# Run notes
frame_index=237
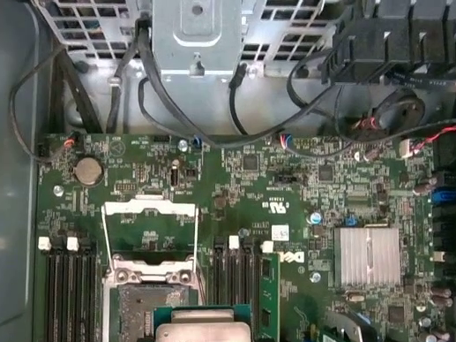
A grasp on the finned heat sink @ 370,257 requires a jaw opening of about 4.7 cm.
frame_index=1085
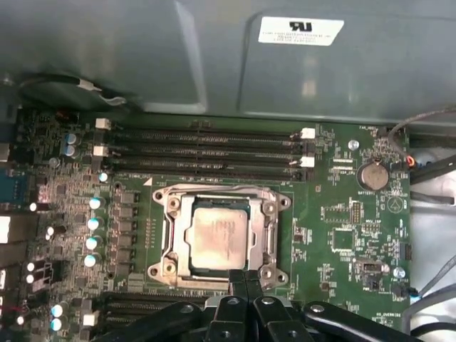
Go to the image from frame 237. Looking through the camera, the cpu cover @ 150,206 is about 25.3 cm away.
